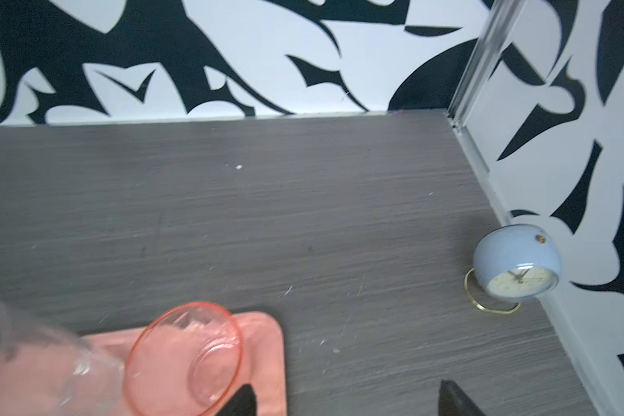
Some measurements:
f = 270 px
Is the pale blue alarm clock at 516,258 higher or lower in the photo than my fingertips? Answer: higher
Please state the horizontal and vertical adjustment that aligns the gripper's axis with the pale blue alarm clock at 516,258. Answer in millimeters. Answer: right: 183, down: 60
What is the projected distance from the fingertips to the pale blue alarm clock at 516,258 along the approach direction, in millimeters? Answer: 186
